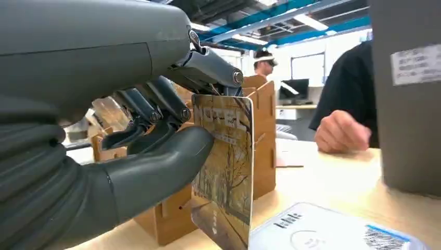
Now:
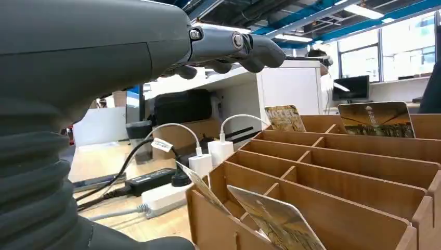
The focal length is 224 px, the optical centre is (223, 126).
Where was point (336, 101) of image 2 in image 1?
[282, 100]
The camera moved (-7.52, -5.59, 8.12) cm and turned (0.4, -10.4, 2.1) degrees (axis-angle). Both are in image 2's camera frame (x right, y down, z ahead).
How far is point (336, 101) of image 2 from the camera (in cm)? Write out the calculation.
Same point in image 1: (282, 100)
Lens distortion: small
Corrected for the turn = (282, 100) rotated by (-0.4, 10.4, -2.1) degrees = (327, 97)
Disparity in x = 327 - 336 = -9 px, too small to triangulate
Estimated depth ≈ 262.6 cm
